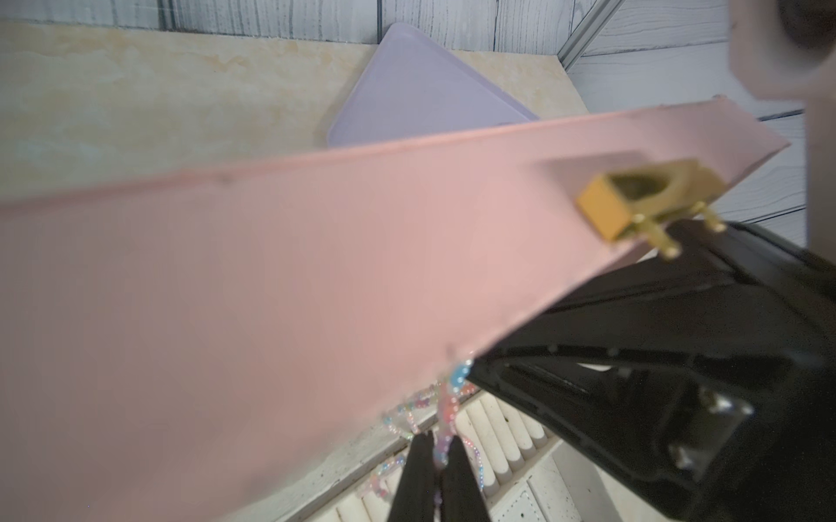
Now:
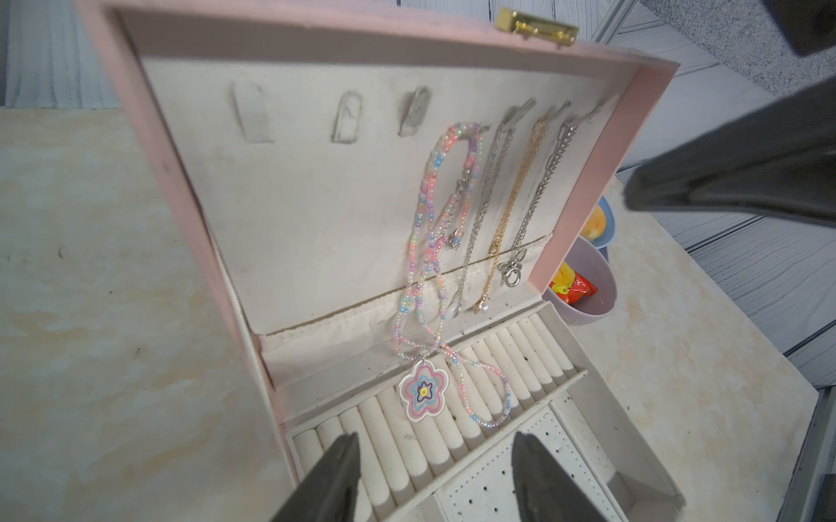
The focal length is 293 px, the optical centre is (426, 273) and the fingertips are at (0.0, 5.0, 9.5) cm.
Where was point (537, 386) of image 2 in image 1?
[516, 453]
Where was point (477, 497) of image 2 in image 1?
out of view
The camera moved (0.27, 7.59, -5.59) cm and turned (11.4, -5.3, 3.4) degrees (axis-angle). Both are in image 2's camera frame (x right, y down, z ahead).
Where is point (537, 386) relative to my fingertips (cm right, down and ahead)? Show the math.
In image 1: (516, 453)
Lens distortion: small
With the camera's turn undone = (516, 453) rotated by (-11.4, 5.3, -3.4) degrees = (580, 548)
Parallax in y = 548 - 386 = 162 px
Pixels from centre = 548 - 273 = 275 px
Depth = (focal length * move down - pixels from centre * move ahead) / parallax = (293 * 7.59 - 275 * (-5.59)) / 162 = (2223.87 - (-1537.25)) / 162 = 3761.12 / 162 = 23.2 cm
Right of the camera ≈ 8.8 cm
Down from the camera ≈ 8.3 cm
Offset = (right, down, depth) - fingertips = (8.8, 8.3, 23.2) - (0.0, 5.0, 9.5) = (8.8, 3.3, 13.7) cm
Between the fingers? no
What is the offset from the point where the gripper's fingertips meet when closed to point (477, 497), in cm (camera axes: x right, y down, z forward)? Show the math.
In image 1: out of view, so can't triangulate
Estimated depth ≈ 18.7 cm
Right of the camera ≈ 3.2 cm
Down from the camera ≈ 13.4 cm
Offset = (right, down, depth) - fingertips = (3.2, 13.4, 18.7) - (0.0, 5.0, 9.5) = (3.2, 8.4, 9.2) cm
Between the fingers? no
